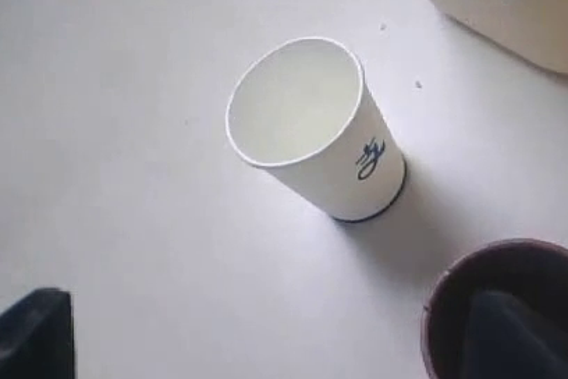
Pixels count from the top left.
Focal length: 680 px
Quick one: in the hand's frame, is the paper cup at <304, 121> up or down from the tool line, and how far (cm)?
Down by 4.3 cm
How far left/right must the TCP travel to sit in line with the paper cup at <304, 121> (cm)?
Right by 1.9 cm
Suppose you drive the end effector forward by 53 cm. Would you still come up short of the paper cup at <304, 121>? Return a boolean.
False
